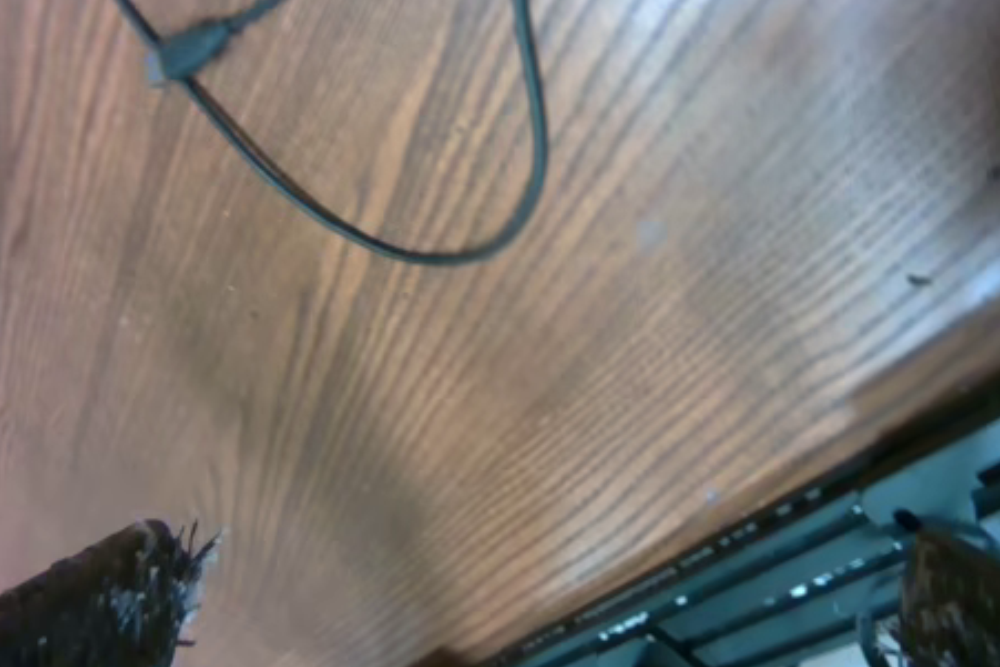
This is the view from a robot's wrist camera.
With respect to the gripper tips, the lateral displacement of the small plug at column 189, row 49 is 14 centimeters to the left.
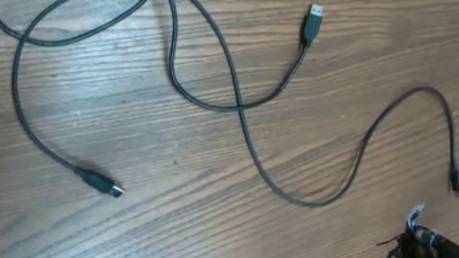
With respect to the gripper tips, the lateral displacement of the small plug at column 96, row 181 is 9 centimeters to the left.
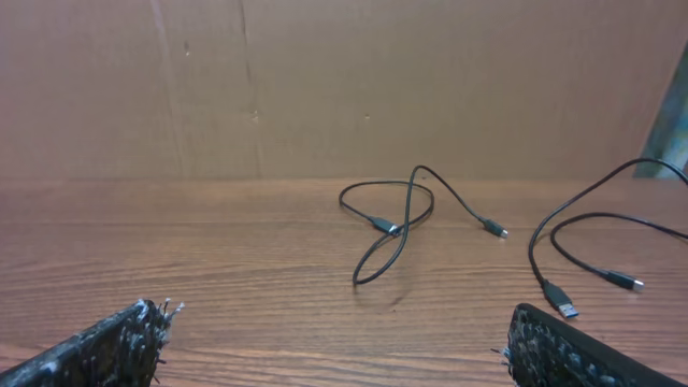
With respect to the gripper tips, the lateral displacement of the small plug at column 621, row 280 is 30 centimeters to the right.
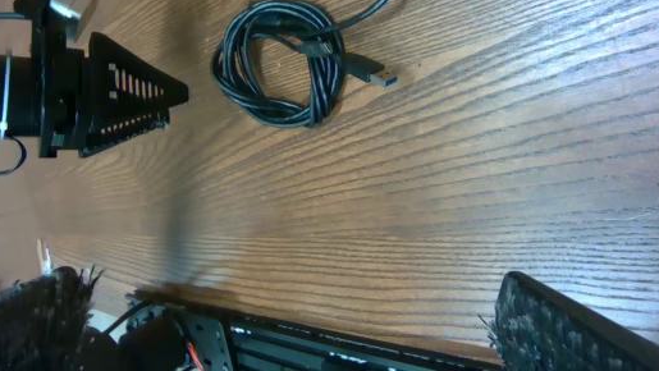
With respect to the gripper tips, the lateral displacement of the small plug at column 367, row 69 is 5 centimeters to the right.
